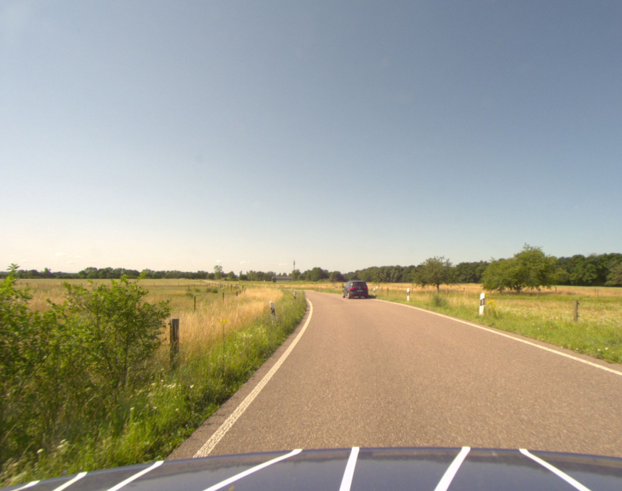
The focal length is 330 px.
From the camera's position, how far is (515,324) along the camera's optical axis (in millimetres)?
9821

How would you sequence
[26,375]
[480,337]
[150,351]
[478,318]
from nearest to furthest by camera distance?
[26,375]
[150,351]
[480,337]
[478,318]

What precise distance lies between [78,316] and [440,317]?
11.6m

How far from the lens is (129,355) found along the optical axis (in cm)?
503

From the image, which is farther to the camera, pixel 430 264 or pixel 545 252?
pixel 430 264

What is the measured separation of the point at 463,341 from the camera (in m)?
7.79

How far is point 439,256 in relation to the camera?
190 feet

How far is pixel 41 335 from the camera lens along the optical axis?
400 centimetres

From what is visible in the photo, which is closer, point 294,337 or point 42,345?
point 42,345

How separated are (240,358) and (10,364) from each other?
155 inches

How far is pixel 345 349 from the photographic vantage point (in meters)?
7.63

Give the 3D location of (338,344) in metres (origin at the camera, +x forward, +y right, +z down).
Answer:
(8.41, 0.79, 2.60)

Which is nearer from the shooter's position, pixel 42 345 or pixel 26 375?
pixel 26 375

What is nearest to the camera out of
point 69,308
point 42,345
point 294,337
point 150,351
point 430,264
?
point 42,345

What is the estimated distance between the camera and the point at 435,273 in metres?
54.6

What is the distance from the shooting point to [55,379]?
14.3ft

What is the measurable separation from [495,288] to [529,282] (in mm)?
7926

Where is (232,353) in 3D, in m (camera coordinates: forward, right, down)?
(7.14, -1.63, 2.33)

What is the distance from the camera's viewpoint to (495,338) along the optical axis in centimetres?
792

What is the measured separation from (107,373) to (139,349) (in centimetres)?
48

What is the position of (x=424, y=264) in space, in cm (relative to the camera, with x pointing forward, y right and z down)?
(5820, 2144, 340)

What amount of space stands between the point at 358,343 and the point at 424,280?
53713 millimetres

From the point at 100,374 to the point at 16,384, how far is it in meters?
1.25
